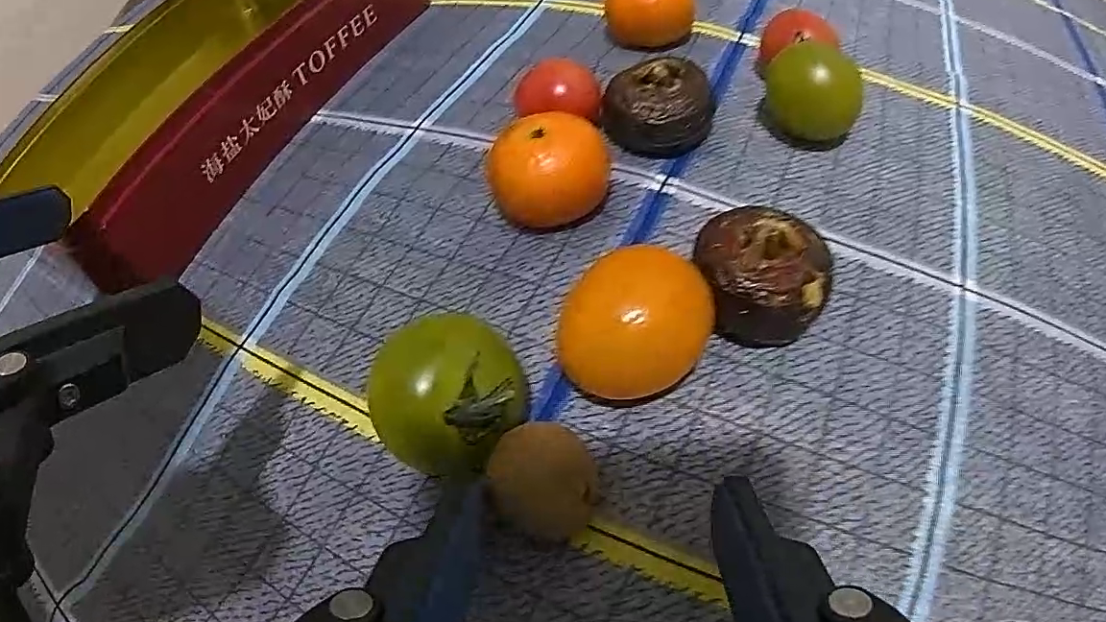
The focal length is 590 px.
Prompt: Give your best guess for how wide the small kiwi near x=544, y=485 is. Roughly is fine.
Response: Something like 24mm.

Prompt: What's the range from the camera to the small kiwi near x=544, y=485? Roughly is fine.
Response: Around 118mm.

